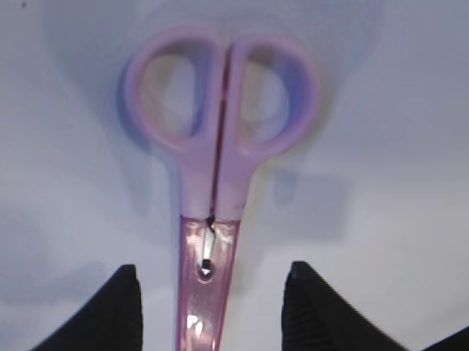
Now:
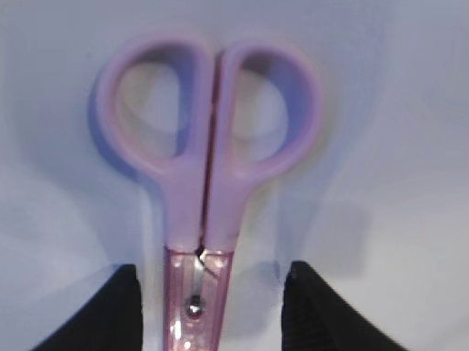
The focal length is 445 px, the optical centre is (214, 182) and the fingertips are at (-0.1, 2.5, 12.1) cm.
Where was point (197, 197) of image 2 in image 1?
[209, 171]
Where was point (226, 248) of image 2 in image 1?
[234, 217]
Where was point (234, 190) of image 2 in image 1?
[241, 166]
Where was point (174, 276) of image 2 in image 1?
[188, 241]
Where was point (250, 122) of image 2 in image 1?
[256, 107]
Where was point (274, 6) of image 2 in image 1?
[278, 6]
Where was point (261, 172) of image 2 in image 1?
[264, 151]
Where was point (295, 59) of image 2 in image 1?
[294, 52]
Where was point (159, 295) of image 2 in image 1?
[175, 259]
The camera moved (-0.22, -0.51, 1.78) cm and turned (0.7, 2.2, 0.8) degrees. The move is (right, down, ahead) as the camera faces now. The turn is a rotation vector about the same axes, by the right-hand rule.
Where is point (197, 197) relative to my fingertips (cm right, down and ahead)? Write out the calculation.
Same point in image 1: (209, 171)
Lens distortion: small
With the camera's turn undone = (209, 171) rotated by (-0.7, -2.2, -0.8) degrees = (192, 177)
Parallax in y = 177 − 197 = -20 px
Pixels from centre = 177 − 182 = -5 px
Depth = (focal length × move down − pixels from centre × move ahead) / parallax = (445 × (-0.51) − (-5) × 1.78) / (-20) = (-226.95 − (-8.9)) / (-20) = -218.05 / (-20) = 10.9 cm
Right of the camera = (x − centre x) × depth / focal length = (197 − 214) × 10.9 / 445 = -0.4 cm
Down from the camera = (y − centre y) × depth / focal length = (197 − 182) × 10.9 / 445 = 0.4 cm
Offset = (right, down, depth) − fingertips = (-0.4, 0.4, 10.9) − (-0.1, 2.5, 12.1) = (-0.3, -2.1, -1.2) cm
Would closing now pinch that exact spot? no
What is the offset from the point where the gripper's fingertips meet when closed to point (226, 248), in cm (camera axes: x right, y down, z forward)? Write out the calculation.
Same point in image 1: (234, 217)
Lens distortion: small
With the camera's turn undone = (234, 217) rotated by (-0.7, -2.2, -0.8) degrees = (217, 222)
Parallax in y = 222 − 248 = -26 px
Pixels from centre = 222 − 182 = 40 px
Depth = (focal length × move down − pixels from centre × move ahead) / parallax = (445 × (-0.51) − 40 × 1.78) / (-26) = (-226.95 − 71.2) / (-26) = -298.15 / (-26) = 11.5 cm
Right of the camera = (x − centre x) × depth / focal length = (226 − 214) × 11.5 / 445 = 0.3 cm
Down from the camera = (y − centre y) × depth / focal length = (248 − 182) × 11.5 / 445 = 1.7 cm
Offset = (right, down, depth) − fingertips = (0.3, 1.7, 11.5) − (-0.1, 2.5, 12.1) = (0.4, -0.8, -0.6) cm
Would closing now pinch that exact spot? maybe
